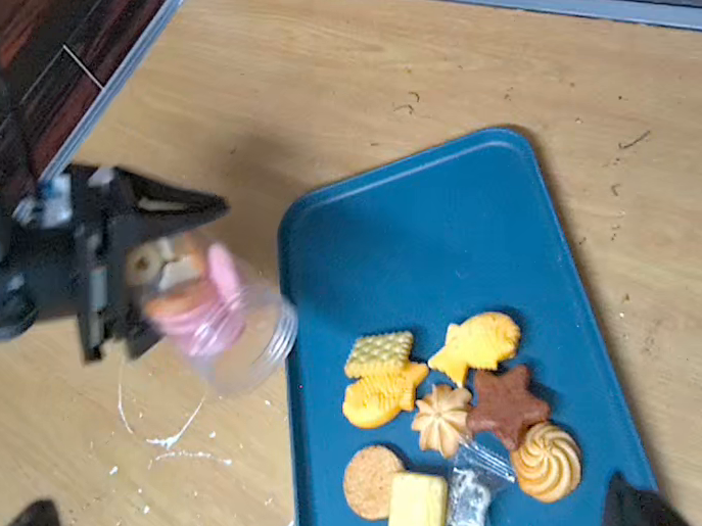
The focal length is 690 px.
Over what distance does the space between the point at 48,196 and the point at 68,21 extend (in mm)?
437

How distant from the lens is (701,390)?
0.438 metres

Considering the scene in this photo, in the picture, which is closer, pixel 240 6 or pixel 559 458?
pixel 559 458

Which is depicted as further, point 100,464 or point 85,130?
point 85,130

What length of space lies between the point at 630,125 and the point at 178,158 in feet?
1.395

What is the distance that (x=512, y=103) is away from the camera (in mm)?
575

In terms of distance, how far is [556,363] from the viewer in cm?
47.2

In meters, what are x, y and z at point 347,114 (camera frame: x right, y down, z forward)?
(-0.003, -0.132, 0.634)

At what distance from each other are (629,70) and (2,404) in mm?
605

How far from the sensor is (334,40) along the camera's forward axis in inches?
26.95

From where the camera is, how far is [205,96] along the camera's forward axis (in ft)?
2.355

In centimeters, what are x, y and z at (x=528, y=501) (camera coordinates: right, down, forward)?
(10.5, 12.9, 44.4)

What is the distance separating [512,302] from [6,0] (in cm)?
62.1

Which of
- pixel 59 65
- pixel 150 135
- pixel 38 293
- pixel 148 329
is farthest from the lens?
pixel 59 65

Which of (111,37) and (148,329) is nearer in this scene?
(148,329)

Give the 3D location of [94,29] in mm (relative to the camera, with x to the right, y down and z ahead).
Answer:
(-323, -275, 819)

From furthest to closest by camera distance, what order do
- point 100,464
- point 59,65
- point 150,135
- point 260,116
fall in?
point 59,65 → point 150,135 → point 260,116 → point 100,464

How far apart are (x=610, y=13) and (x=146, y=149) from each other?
473mm

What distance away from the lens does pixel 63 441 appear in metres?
0.593

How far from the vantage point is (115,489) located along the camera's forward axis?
555 millimetres

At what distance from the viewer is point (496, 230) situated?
527mm

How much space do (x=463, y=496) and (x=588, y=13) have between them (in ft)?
1.275

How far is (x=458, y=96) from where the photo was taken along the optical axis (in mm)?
597
